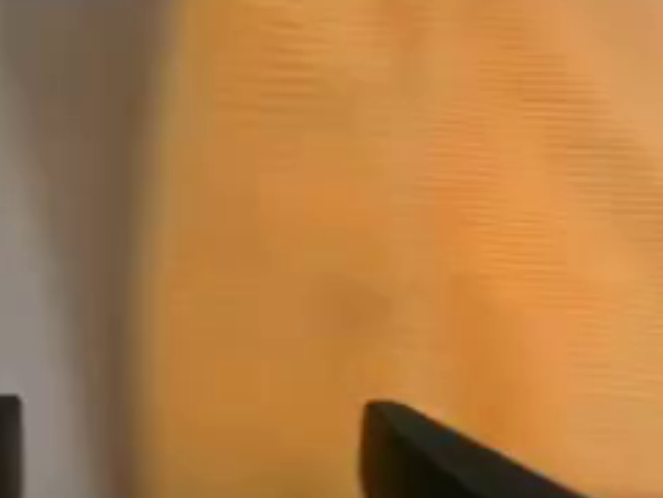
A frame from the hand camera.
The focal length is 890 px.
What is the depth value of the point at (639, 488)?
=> It's about 7.0 in away.
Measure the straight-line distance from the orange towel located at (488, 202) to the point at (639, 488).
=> Around 2.3 in, point to point.
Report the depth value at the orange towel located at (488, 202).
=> Depth: 7.1 in.
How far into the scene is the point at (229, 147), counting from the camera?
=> Somewhere near 5.2 in.
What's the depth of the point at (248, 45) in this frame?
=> It's 5.4 in away.
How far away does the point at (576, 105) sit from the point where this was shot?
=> Close to 7.8 in.
